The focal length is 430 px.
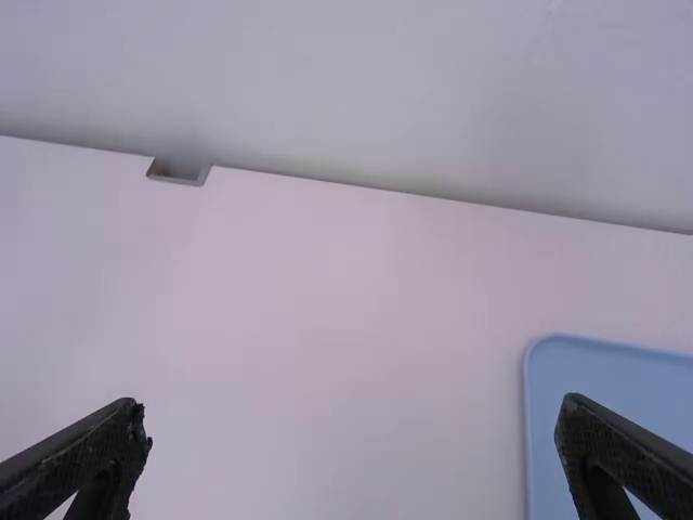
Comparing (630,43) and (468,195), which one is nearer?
(630,43)

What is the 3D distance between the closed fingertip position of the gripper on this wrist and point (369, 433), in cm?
24.9

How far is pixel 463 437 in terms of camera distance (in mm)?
325

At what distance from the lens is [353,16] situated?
33.2 centimetres

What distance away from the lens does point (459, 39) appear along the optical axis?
33.2cm

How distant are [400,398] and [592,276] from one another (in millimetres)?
225

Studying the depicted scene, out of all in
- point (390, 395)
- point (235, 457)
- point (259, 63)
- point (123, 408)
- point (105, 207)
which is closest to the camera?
point (123, 408)

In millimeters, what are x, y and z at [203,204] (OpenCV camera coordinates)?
(-148, -62, 433)

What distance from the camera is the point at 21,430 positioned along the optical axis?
0.316 m

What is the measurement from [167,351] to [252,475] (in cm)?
12.3

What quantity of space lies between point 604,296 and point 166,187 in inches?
17.55

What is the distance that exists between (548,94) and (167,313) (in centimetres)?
37.7

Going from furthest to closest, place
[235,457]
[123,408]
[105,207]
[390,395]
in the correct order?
1. [105,207]
2. [390,395]
3. [235,457]
4. [123,408]

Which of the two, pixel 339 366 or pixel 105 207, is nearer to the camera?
pixel 339 366

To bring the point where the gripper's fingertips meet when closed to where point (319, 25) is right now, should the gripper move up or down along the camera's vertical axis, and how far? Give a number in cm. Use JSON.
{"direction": "up", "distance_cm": 22.9}

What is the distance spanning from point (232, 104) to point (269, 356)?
250 millimetres

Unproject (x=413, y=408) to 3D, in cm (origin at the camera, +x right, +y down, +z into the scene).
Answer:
(5.2, 11.4, 33.5)

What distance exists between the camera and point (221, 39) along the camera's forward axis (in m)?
0.366

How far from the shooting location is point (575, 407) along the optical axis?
8.7cm

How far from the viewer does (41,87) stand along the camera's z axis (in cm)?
44.2

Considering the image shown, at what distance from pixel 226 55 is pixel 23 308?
0.935 feet

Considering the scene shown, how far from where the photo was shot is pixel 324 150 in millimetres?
449

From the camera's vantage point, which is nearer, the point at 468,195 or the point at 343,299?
the point at 343,299

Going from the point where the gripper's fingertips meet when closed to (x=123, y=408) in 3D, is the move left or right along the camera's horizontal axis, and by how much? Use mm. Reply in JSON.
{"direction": "left", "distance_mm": 47}

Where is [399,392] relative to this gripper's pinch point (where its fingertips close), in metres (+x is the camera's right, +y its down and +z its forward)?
(0.040, 0.068, 0.246)

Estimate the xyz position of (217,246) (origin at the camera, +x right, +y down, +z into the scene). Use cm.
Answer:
(-12.5, -1.8, 40.6)

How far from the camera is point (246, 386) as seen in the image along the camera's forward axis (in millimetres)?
340
